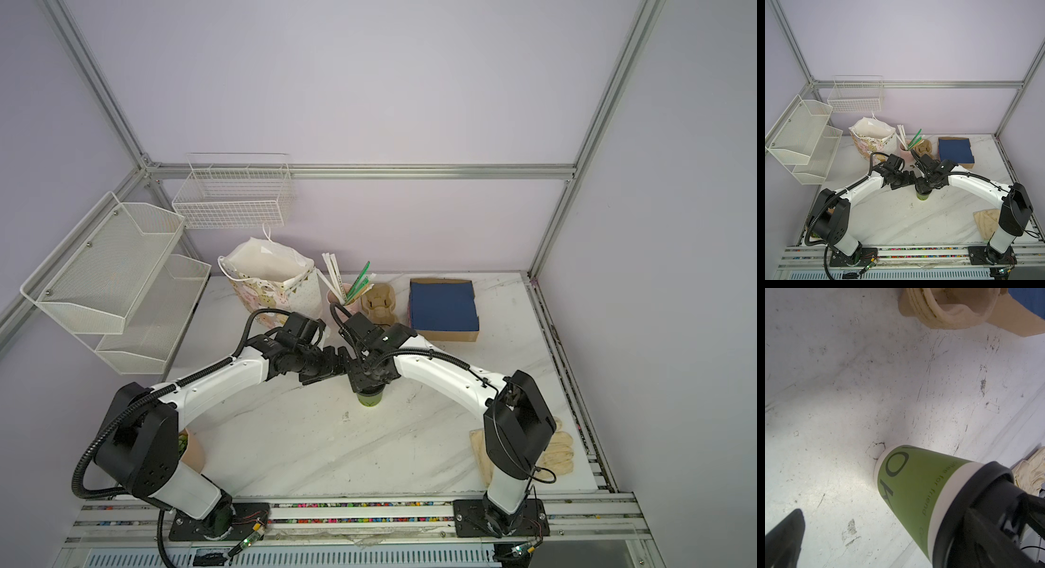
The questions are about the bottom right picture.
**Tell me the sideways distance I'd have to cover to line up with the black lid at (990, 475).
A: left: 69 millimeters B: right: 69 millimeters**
B

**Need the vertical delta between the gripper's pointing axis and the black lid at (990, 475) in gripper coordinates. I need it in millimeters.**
Up: 9 millimeters.

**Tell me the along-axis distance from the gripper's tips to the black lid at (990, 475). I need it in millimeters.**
23 millimeters.

